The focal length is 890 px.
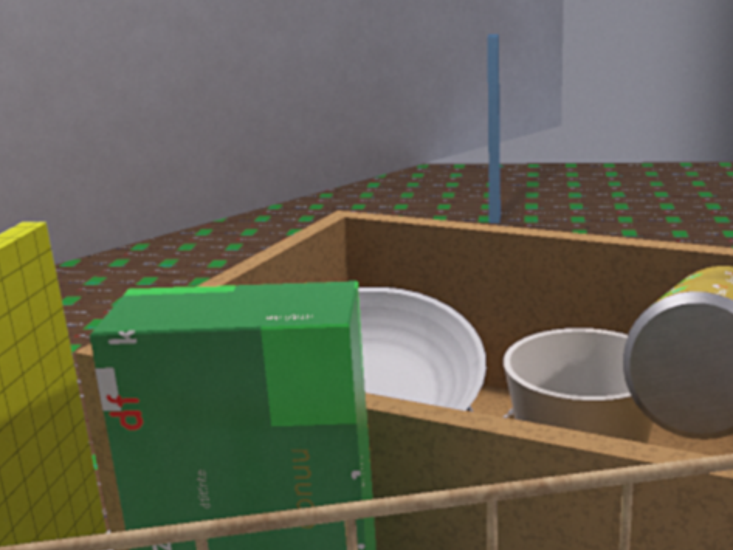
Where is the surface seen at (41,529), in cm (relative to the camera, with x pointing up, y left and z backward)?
(-20.0, 25.5, -71.9)

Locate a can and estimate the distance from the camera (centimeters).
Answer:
(707, 354), 37.5 centimeters

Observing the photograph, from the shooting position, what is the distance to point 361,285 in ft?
2.160

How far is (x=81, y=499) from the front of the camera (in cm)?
78.0

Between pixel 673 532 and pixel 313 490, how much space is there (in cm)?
13.5

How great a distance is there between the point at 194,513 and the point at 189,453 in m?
0.024

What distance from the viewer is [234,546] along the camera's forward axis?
1.052ft

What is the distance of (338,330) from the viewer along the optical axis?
0.950 ft

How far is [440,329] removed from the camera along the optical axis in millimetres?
503

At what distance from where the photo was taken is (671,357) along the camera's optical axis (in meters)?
0.382

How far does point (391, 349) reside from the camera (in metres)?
0.511

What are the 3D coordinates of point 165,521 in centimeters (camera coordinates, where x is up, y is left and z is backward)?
(-8.7, 7.0, -31.8)

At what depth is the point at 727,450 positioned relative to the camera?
0.535m
